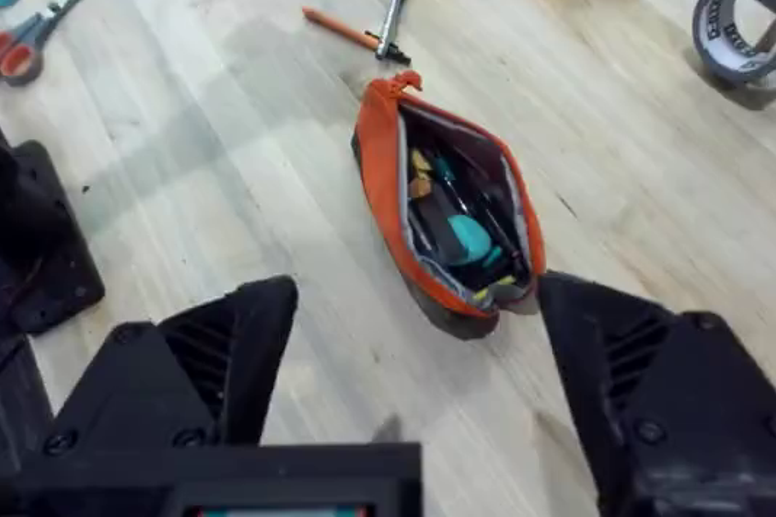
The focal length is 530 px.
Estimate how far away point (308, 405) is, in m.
0.411
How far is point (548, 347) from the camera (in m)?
0.416
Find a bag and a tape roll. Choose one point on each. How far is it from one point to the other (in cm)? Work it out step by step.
Bag: pixel (451, 205), depth ≈ 43.6 cm
Tape roll: pixel (734, 60), depth ≈ 48.9 cm
Difference in the image plane ≈ 29.9 cm
Depth difference = 48.9 − 43.6 = 5.3 cm
Straight-line distance = √(difference in the image plane² + depth difference²) = √(29.9² + 5.3²) = 30.4 cm
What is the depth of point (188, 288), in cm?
46.0
